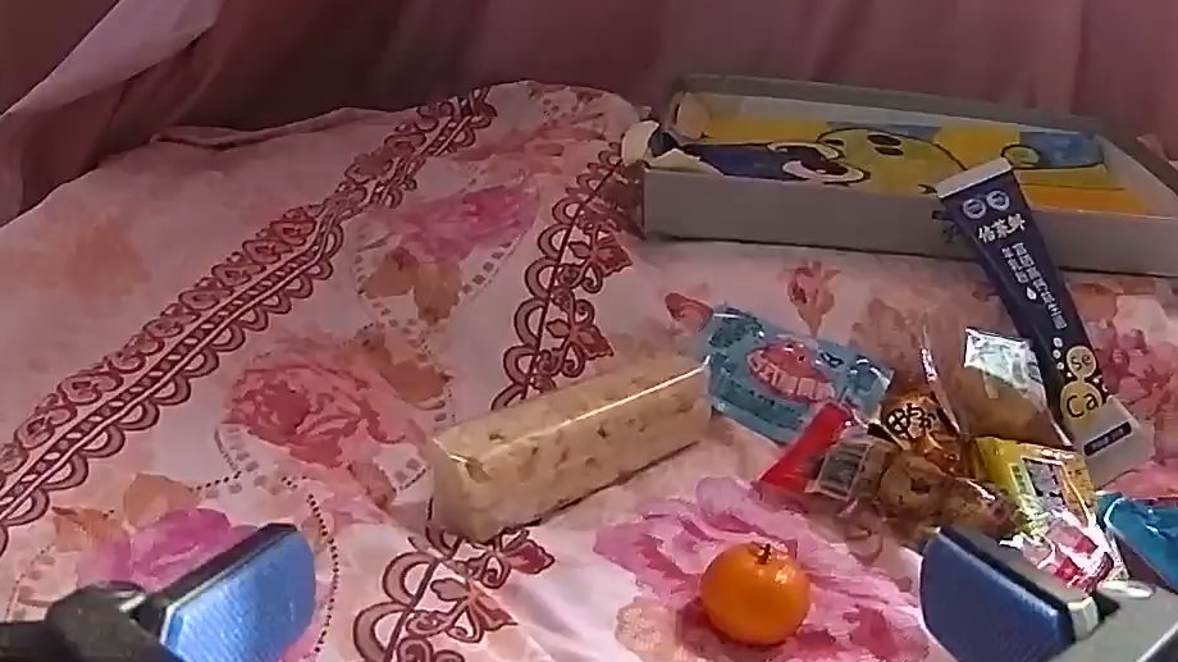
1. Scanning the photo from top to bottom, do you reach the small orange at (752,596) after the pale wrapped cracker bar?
yes
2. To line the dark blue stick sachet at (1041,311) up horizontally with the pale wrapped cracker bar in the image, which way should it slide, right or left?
left
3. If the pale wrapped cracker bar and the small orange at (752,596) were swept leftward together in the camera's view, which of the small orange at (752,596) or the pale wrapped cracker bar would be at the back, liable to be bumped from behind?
the small orange
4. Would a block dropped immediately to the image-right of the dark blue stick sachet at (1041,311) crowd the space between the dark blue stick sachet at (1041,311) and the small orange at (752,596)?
no
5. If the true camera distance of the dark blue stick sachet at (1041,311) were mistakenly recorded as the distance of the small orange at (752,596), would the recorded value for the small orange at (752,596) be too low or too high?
too high
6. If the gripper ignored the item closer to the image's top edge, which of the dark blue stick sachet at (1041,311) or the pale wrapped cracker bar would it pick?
the pale wrapped cracker bar
